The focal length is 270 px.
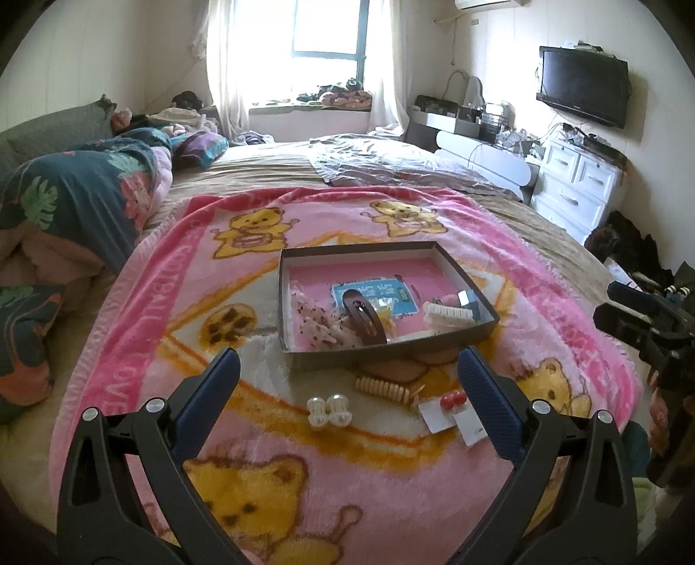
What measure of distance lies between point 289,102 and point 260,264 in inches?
106.57

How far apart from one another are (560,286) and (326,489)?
23.67 inches

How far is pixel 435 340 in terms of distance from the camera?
320 mm

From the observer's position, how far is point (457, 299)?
37.6 cm

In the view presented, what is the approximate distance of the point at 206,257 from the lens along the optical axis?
0.496 metres

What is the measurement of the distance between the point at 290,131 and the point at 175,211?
91.88 inches

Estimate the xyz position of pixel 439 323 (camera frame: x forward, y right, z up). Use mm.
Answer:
(348, 126, -63)

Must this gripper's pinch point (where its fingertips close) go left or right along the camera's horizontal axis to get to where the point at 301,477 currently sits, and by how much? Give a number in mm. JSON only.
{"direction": "left", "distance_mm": 43}

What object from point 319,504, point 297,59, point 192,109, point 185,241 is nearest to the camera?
point 319,504

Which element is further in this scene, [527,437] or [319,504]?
[319,504]

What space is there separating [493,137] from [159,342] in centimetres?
256.9

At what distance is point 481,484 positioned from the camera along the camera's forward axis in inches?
7.30

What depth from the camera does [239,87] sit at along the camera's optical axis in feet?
6.604

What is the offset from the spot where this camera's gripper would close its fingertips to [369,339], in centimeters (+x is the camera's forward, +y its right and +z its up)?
(19.4, 2.9, -4.2)

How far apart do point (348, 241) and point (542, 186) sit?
1568mm

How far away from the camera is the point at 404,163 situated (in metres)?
1.183

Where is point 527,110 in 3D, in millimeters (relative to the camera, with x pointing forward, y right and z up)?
(1489, 1469, 1357)

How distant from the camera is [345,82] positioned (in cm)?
241.7

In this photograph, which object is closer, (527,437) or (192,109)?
(527,437)

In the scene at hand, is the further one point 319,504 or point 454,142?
point 454,142

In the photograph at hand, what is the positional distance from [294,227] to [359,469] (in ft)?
1.680

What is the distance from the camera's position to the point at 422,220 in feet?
2.194

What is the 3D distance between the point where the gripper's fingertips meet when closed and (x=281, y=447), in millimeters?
178

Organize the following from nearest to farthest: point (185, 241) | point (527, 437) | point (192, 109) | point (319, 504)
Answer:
1. point (527, 437)
2. point (319, 504)
3. point (185, 241)
4. point (192, 109)

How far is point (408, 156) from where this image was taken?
130.9cm

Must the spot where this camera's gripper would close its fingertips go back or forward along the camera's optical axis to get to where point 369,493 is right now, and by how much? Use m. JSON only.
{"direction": "forward", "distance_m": 0.056}

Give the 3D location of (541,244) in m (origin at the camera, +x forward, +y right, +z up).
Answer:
(0.632, 0.571, 0.098)
